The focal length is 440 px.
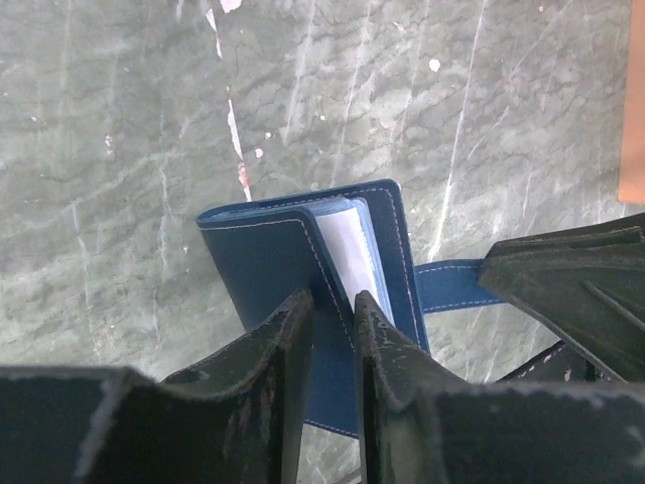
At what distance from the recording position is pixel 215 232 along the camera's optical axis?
161mm

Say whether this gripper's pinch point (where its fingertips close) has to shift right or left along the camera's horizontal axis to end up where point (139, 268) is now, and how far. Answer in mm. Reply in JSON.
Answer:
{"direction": "left", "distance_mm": 77}

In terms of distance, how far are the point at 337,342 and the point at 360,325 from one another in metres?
0.035

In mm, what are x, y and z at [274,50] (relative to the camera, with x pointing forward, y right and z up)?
(190, -20, 83)

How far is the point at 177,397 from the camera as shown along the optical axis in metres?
0.040

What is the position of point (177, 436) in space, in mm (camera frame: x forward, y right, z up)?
(40, -13, -18)

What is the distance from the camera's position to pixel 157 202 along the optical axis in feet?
0.586

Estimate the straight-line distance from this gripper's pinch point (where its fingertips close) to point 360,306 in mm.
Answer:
28

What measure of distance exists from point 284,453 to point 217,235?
95mm

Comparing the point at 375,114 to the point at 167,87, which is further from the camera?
the point at 375,114

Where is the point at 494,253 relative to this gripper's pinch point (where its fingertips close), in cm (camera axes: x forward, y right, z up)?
(1.4, 6.2, 1.4)

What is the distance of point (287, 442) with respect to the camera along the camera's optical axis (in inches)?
3.34

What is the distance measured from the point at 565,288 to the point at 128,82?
0.176 m

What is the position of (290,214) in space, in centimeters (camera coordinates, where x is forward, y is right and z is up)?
(13.3, -0.9, 0.8)

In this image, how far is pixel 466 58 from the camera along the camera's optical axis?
9.57 inches

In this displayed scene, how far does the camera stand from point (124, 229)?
6.88 inches

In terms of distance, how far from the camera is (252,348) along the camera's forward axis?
0.092 m

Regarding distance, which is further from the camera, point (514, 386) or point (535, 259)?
point (535, 259)

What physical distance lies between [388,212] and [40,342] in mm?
138

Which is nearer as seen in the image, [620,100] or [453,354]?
[453,354]

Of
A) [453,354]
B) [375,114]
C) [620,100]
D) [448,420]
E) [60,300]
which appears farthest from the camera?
[620,100]

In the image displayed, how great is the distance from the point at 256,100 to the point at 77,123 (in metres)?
0.069

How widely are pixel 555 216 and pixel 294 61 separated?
229 mm

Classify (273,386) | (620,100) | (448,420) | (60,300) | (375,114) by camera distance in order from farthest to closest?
(620,100) > (375,114) > (60,300) > (273,386) > (448,420)

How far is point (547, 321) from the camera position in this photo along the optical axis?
156 millimetres

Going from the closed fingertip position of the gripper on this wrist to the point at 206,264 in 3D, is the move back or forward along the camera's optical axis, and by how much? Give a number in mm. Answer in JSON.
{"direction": "forward", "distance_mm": 44}

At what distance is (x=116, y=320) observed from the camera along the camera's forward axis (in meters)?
0.180
